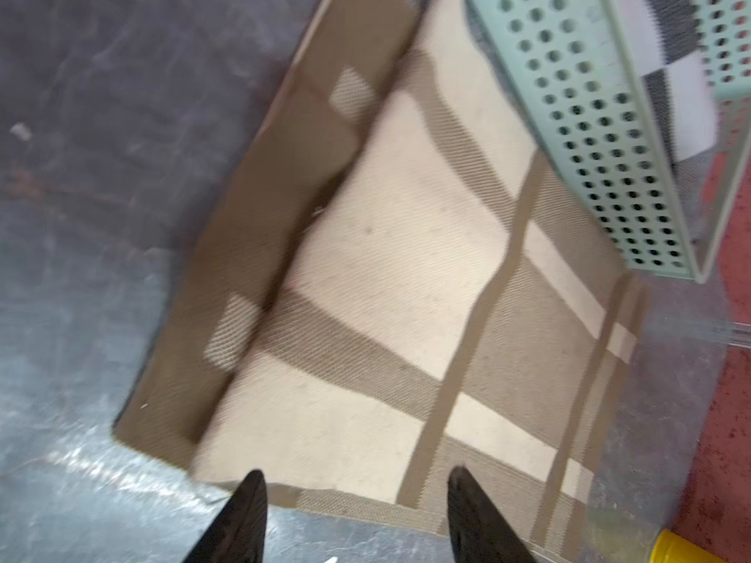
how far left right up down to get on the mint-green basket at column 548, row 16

Move 4.9 inches right and 5.2 inches up to align with the mint-green basket.

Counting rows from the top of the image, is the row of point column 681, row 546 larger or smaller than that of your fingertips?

The row number is larger for point column 681, row 546.

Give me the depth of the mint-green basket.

The depth is 9.1 inches.

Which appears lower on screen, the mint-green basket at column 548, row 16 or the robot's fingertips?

The robot's fingertips are lower in the shot.

